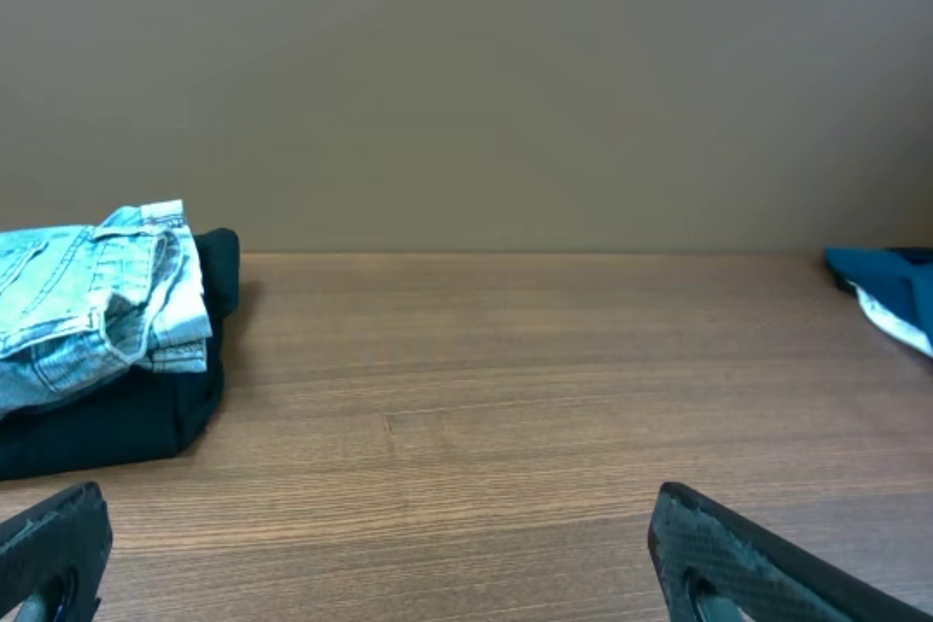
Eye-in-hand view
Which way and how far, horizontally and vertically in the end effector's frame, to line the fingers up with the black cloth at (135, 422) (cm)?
It's 14.4 centimetres left and 12.8 centimetres down.

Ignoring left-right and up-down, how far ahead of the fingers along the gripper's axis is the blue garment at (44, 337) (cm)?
The blue garment at (44, 337): 17.1 centimetres.

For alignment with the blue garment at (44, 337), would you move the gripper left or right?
Left, judging by the image.

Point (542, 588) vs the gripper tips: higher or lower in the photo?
Point (542, 588) is lower in the photo.

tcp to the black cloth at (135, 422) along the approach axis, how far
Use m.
Approx. 0.192 metres.

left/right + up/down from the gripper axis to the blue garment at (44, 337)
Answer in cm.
You'd move 16.8 centimetres left and 6.0 centimetres down.

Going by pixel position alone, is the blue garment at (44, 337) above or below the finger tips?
The blue garment at (44, 337) appears above the finger tips in the picture.

